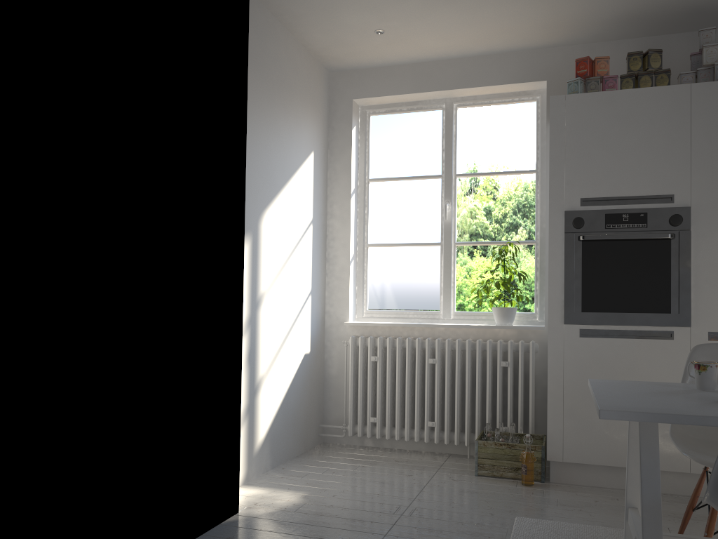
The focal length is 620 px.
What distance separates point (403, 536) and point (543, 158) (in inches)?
103

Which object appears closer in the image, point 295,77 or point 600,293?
point 600,293

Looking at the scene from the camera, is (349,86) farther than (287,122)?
Yes

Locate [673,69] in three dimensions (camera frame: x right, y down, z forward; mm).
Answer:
(1854, -1319, 3663)

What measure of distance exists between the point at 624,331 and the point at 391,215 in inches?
70.3

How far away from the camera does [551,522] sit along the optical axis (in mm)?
2691

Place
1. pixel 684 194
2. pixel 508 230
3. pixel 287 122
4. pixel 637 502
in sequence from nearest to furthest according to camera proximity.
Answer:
pixel 637 502 → pixel 684 194 → pixel 287 122 → pixel 508 230

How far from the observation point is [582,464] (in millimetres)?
3320

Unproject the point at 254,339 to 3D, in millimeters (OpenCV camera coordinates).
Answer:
(-561, 243, 3327)

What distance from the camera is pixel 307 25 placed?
3639 mm

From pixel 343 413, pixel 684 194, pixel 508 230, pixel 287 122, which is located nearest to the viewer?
pixel 684 194

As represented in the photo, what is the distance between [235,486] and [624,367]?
6.68ft

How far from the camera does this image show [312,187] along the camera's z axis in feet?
13.4

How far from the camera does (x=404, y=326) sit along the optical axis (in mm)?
4128

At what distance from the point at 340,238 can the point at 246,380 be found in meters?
1.41

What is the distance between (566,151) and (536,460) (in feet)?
5.49

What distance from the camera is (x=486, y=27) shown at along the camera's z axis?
3628 mm

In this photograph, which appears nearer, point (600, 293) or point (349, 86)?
point (600, 293)

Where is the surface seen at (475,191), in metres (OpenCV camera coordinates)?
(2.30, -2.03, 12.30)

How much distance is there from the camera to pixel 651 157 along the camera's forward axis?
10.6 ft

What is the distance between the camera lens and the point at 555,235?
11.0 ft

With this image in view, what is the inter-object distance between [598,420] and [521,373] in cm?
59

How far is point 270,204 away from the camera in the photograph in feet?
11.5
